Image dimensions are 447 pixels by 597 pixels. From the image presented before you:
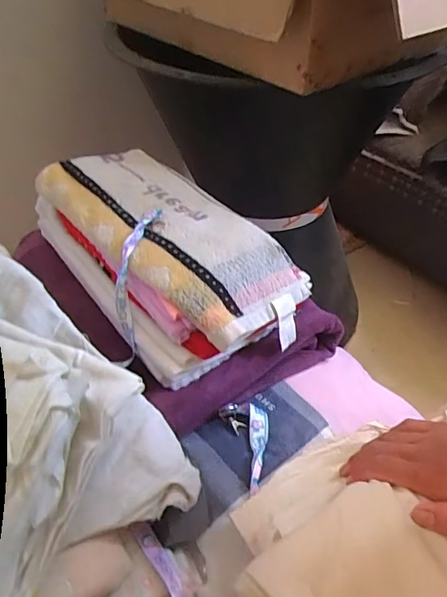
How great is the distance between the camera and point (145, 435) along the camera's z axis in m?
0.41

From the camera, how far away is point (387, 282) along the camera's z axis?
1408 mm

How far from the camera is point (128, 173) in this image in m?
0.61

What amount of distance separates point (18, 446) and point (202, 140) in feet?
2.11

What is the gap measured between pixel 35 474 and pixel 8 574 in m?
0.07

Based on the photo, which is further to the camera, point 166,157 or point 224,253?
point 166,157

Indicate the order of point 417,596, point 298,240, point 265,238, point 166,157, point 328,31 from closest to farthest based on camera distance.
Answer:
point 417,596, point 265,238, point 328,31, point 166,157, point 298,240

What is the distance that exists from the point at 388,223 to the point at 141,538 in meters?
1.24

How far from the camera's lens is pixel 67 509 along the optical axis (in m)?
0.33

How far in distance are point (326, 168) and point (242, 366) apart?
0.58m

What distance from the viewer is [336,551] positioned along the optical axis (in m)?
0.32

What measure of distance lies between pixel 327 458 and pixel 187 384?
159mm

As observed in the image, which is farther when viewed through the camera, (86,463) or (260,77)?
(260,77)

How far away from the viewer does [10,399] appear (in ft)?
1.04

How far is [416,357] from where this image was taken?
123.4cm

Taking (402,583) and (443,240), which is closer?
(402,583)

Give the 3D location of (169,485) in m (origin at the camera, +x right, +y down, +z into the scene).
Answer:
(-0.044, 0.154, 0.382)

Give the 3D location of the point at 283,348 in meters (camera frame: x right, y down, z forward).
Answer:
(0.065, 0.054, 0.506)

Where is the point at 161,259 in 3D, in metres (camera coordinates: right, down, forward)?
(-0.064, -0.041, 0.482)

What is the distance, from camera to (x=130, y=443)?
1.318 feet

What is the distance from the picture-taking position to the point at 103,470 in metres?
0.39

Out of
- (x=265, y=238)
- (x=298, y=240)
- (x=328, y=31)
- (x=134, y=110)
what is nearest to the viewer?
(x=265, y=238)

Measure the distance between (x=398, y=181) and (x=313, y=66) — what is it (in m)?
0.82
